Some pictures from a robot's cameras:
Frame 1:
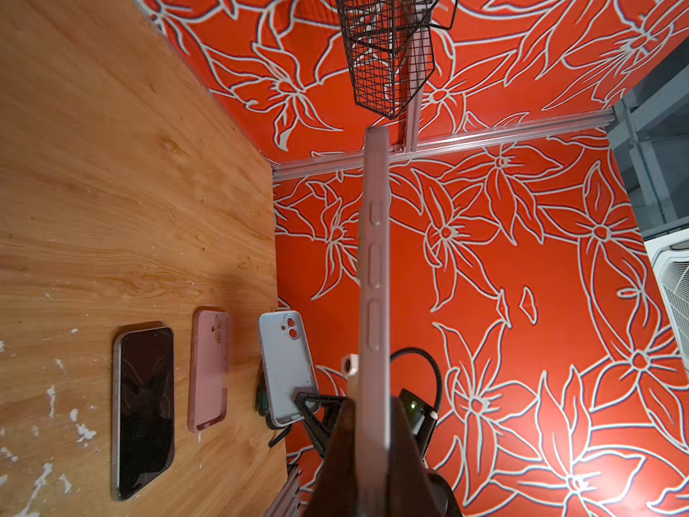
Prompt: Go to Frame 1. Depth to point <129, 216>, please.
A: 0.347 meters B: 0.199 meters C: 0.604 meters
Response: A

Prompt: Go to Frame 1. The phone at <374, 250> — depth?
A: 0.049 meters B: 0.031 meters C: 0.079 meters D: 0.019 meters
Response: C

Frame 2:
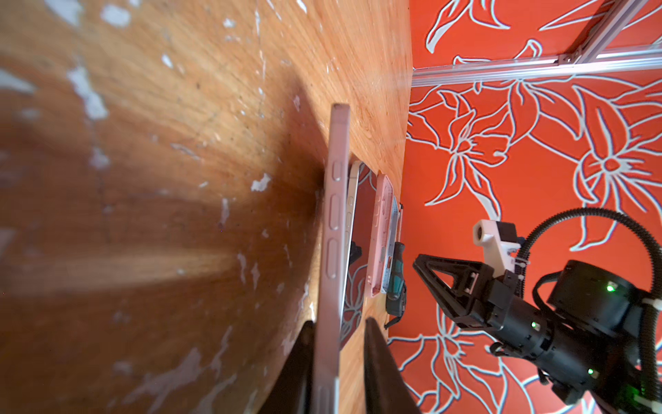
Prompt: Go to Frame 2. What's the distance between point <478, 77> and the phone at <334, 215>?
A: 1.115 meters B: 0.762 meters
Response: B

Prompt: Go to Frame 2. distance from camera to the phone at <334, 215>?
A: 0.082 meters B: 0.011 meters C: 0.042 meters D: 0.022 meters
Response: A

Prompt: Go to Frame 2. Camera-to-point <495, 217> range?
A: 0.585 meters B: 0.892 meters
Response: A

